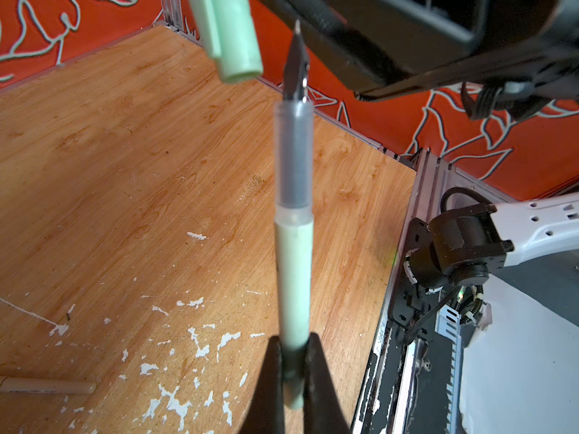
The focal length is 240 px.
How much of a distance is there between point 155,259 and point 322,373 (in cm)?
32.7

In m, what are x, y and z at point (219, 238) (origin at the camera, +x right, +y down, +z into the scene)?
(-0.106, 0.030, 0.372)

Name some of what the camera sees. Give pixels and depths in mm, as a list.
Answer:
- wooden desk (87,150): 390 mm
- slim pale green plastic pen (293,263): 76 mm

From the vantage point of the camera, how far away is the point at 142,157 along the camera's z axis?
40.7 centimetres

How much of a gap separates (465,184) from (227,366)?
1.986 ft

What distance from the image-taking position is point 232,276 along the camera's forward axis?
0.35 meters

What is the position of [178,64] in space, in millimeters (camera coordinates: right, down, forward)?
(-251, -323, 538)

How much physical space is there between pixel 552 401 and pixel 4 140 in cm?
89.9

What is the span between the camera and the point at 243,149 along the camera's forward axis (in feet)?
1.52

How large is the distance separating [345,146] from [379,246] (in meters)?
0.22

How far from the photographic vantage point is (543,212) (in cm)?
27.6

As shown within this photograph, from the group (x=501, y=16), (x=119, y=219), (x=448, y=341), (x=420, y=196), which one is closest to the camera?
(x=501, y=16)

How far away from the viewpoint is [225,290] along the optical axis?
0.34m

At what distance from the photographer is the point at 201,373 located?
0.958 ft

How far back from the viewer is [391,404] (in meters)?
0.32

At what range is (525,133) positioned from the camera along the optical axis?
48.2 centimetres

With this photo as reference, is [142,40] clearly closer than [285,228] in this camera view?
No

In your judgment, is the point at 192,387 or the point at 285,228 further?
the point at 192,387
